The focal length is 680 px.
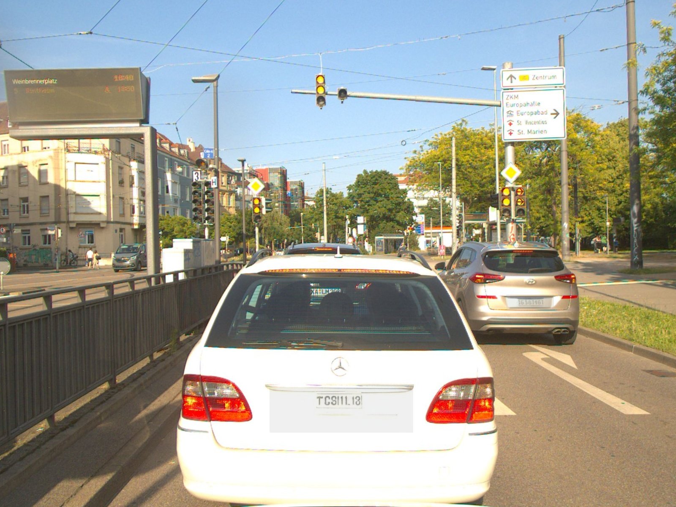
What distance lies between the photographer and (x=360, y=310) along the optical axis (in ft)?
11.8

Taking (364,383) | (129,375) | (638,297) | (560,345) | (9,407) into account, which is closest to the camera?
(364,383)

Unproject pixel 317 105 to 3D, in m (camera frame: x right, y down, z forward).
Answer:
(-0.56, -3.90, 18.87)

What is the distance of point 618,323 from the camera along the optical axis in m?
12.3

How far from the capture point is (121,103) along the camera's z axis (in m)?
8.37

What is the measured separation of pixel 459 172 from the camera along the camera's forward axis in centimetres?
6843

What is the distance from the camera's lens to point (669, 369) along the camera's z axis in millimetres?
8996

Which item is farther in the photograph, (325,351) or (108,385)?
(108,385)

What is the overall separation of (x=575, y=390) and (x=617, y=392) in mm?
435

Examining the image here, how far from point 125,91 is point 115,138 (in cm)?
58

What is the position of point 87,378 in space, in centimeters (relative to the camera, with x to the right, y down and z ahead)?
(-207, 98, 564)

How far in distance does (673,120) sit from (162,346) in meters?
21.0

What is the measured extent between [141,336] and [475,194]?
6798 cm

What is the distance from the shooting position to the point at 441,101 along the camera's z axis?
19.2 metres

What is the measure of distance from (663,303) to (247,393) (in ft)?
46.1

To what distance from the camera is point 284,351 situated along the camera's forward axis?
3.30 m

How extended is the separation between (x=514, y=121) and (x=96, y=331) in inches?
606

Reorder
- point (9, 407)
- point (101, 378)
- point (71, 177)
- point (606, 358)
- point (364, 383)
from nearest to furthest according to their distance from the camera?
point (364, 383) → point (9, 407) → point (101, 378) → point (606, 358) → point (71, 177)

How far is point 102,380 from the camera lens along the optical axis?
6.06 m

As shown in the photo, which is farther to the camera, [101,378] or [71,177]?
[71,177]

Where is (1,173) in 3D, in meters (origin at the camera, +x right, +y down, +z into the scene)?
(-38.17, -8.65, 77.49)

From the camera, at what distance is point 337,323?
3392 mm

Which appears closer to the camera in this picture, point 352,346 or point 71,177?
point 352,346
